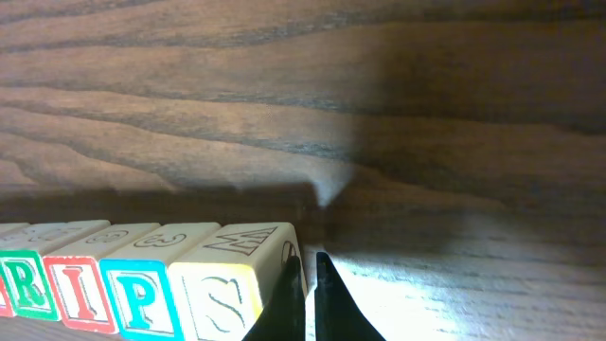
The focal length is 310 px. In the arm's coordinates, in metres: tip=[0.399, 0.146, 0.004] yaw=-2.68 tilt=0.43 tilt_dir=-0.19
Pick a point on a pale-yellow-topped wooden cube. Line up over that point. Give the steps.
Pale-yellow-topped wooden cube: at (223, 275)
Going straight down, the gripper lands at: (313, 262)
Gap right in the image ≈ -0.015 m
Gap up in the image ≈ 0.008 m (measured parallel to the ground, though from here the point appears below the landing spot)
Image right, in the arm's axes = (cos(yaw), sin(yaw)) = (cos(-2.68), sin(-2.68)) = (-0.895, -0.445)
Image up, in the arm's axes = (-sin(yaw), cos(yaw)) = (0.445, -0.895)
Move = gap right * image right + gap up * image up = -0.015 * (-0.895, -0.445) + 0.008 * (0.445, -0.895) = (0.017, 0.000) m
Target = tip + move = (0.399, 0.146) + (0.017, 0.000) = (0.416, 0.146) m
Distance to move = sqrt(0.017^2 + 0.000^2) = 0.017 m
Lined up already (within 0.02 m)? 0.017 < 0.02, so yes
